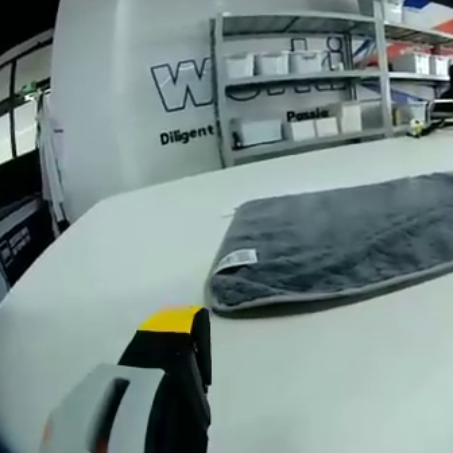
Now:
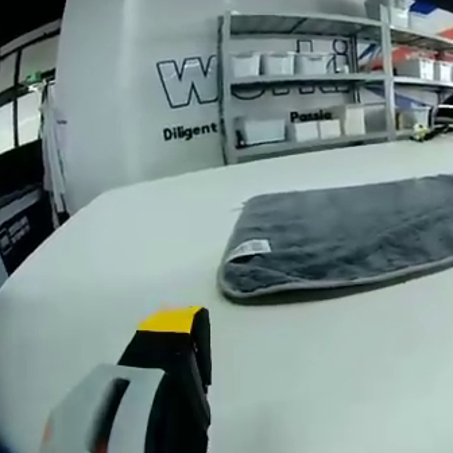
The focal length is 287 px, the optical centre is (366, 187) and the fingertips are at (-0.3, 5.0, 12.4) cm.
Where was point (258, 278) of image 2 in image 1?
[244, 291]
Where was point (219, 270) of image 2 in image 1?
[206, 282]
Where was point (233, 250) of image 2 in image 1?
[221, 261]
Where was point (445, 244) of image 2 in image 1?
[436, 250]
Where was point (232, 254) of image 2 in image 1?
[219, 265]
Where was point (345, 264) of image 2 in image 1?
[332, 275]
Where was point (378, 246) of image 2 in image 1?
[366, 253]
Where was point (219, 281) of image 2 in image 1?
[206, 293]
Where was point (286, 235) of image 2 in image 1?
[274, 243]
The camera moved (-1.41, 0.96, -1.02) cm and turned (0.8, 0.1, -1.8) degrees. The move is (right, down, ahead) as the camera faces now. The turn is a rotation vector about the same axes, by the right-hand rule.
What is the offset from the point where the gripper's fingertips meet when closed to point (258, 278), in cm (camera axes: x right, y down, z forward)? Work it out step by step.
Match in image 1: (244, 291)
Lens distortion: too large to triangulate
Depth ≈ 22.9 cm
Right of the camera ≈ -9.4 cm
Down from the camera ≈ 8.0 cm
From the fingertips = (right, down, depth) - fingertips = (-9.4, 8.0, 22.9) - (-0.3, 5.0, 12.4) = (-9.1, 3.0, 10.5) cm
Would closing now pinch that exact spot? no
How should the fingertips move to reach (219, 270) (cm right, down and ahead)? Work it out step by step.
Match in image 1: (206, 282)
Lens distortion: too large to triangulate
Depth ≈ 24.9 cm
Right of the camera ≈ -14.7 cm
Down from the camera ≈ 8.2 cm
From the fingertips = (right, down, depth) - fingertips = (-14.7, 8.2, 24.9) - (-0.3, 5.0, 12.4) = (-14.4, 3.2, 12.5) cm
Would closing now pinch that exact spot? no
